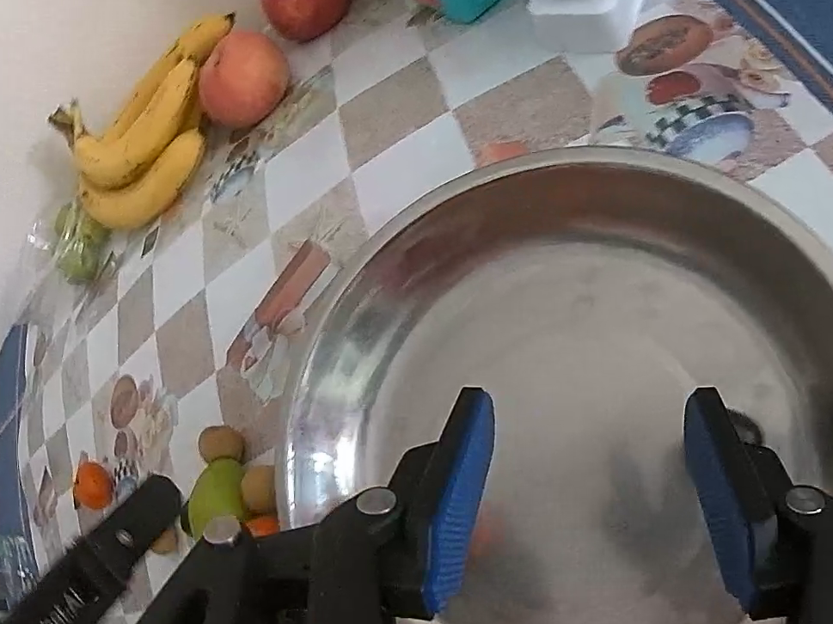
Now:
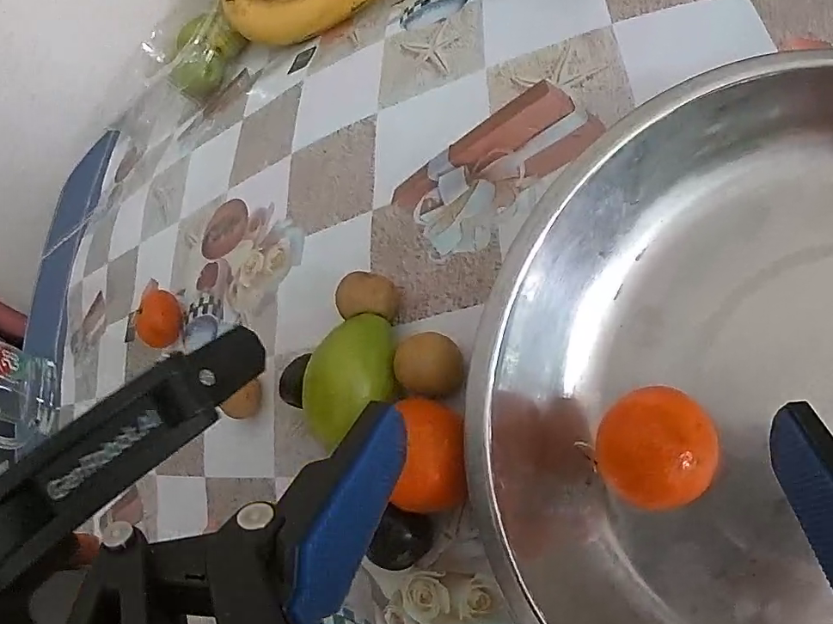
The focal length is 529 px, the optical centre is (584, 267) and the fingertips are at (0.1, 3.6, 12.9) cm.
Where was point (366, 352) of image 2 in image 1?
[222, 489]
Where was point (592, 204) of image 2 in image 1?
[335, 346]
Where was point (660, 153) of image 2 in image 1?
[375, 294]
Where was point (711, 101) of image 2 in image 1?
[404, 241]
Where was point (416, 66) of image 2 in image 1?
[225, 240]
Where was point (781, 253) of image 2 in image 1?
[491, 351]
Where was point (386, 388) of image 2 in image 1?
[241, 513]
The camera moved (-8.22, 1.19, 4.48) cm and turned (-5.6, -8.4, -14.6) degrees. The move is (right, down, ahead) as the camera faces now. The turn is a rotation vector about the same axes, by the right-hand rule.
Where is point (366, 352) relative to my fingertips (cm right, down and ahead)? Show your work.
Same point in image 1: (222, 489)
Lens distortion: too large to triangulate
Estimated depth ≈ 18.1 cm
Right of the camera ≈ -8.0 cm
Down from the camera ≈ 3.2 cm
Offset = (right, down, depth) − fingertips = (-8.0, 3.2, 18.1) − (0.1, 3.6, 12.9) = (-8.1, -0.4, 5.2) cm
If I closed now, would that point be between the fingertips? no
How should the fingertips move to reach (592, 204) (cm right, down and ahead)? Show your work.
Same point in image 1: (335, 346)
Lens distortion: too large to triangulate
Estimated depth ≈ 17.5 cm
Right of the camera = (x − centre x) × depth / focal length = (592 − 584) × 17.5 / 529 = 0.3 cm
Down from the camera = (y − centre y) × depth / focal length = (204 − 267) × 17.5 / 529 = -2.1 cm
Offset = (right, down, depth) − fingertips = (0.3, -2.1, 17.5) − (0.1, 3.6, 12.9) = (0.2, -5.7, 4.6) cm
If I closed now, would that point be between the fingertips? no
